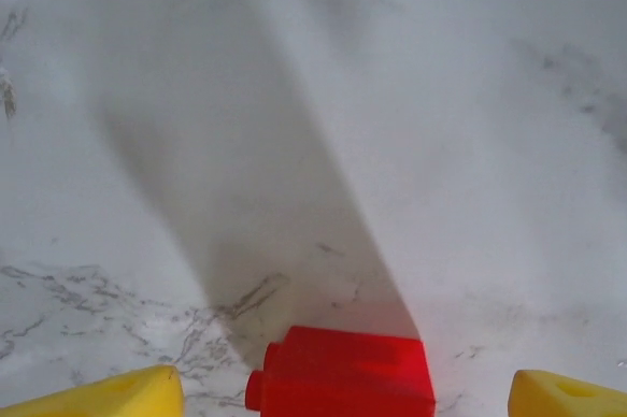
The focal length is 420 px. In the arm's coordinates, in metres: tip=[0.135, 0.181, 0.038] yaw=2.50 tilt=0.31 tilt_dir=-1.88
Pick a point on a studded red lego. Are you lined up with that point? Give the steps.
Studded red lego: pixel (342, 399)
Where the gripper would land: (346, 391)
Offset right in the picture ≈ -0.001 m
Offset up in the picture ≈ -0.001 m
Picture right, in the arm's axes = (cos(yaw), sin(yaw)) = (cos(2.50), sin(2.50)) = (-0.801, 0.598)
Picture up, in the arm's axes = (-sin(yaw), cos(yaw)) = (-0.598, -0.801)
Move = offset right · picture right + offset up · picture up = -0.001 · (-0.801, 0.598) + (-0.001) · (-0.598, -0.801) = (0.001, 0.000) m
Target = tip + move = (0.135, 0.181) + (0.001, 0.000) = (0.136, 0.181) m
Distance to move = √(0.001² + 0.000²) = 0.001 m
Lined up (within 0.02 m)? 0.001 < 0.02, so yes
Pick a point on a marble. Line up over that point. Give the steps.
Marble: pixel (436, 154)
Where the gripper would land: (346, 391)
Offset right in the picture ≈ 0.021 m
Offset up in the picture ≈ 0.053 m
Picture right, in the arm's axes = (cos(yaw), sin(yaw)) = (cos(2.50), sin(2.50)) = (-0.801, 0.598)
Picture up, in the arm's axes = (-sin(yaw), cos(yaw)) = (-0.598, -0.801)
Move = offset right · picture right + offset up · picture up = 0.021 · (-0.801, 0.598) + 0.053 · (-0.598, -0.801) = (-0.049, -0.030) m
Target = tip + move = (0.135, 0.181) + (-0.049, -0.030) = (0.086, 0.151) m
Distance to move = √((-0.049)² + (-0.030)²) = 0.057 m
Lined up already (within 0.02 m)? 0.057 ≥ 0.02, so no
